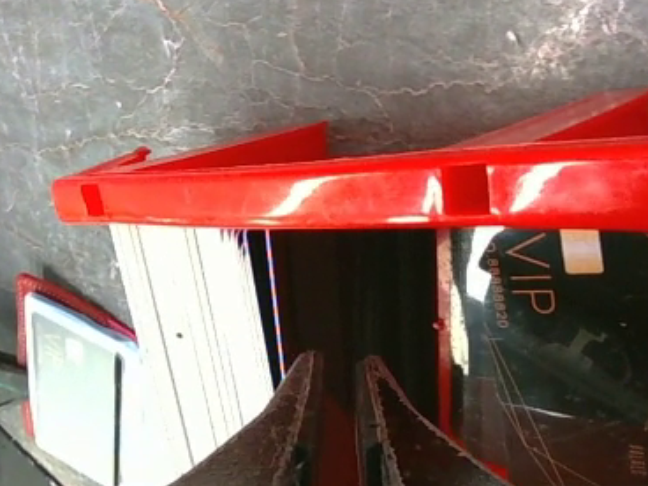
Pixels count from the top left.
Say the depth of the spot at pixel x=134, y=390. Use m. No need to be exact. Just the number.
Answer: 0.30
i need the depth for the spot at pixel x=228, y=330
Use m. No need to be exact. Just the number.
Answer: 0.17
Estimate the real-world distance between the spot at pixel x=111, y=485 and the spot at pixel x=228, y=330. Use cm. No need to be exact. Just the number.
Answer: 21
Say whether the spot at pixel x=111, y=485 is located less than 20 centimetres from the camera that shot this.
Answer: no
